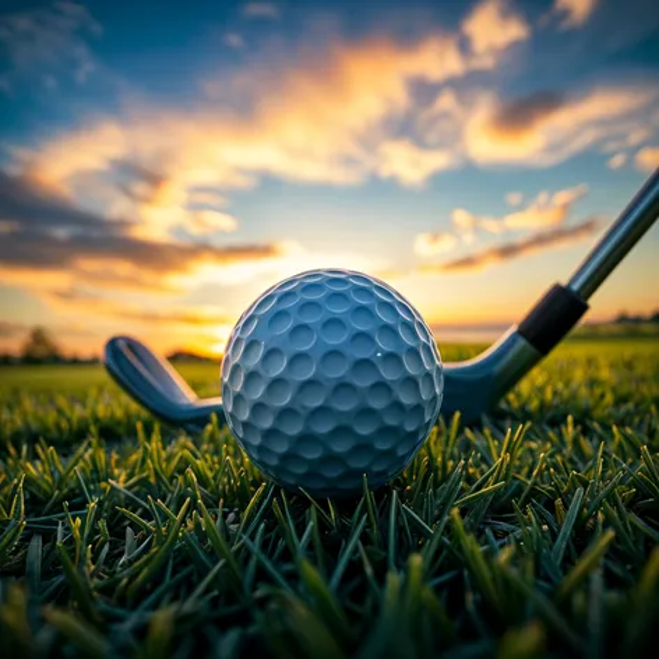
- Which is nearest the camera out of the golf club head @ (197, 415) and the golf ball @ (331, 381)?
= golf ball
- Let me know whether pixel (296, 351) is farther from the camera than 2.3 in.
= Yes.
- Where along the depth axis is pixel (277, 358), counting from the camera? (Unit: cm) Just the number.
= 13.3
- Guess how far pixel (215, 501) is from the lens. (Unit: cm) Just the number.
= 13.6
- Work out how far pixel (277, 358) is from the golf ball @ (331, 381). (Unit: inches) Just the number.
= 0.4
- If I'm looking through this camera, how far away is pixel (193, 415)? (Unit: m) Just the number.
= 0.191
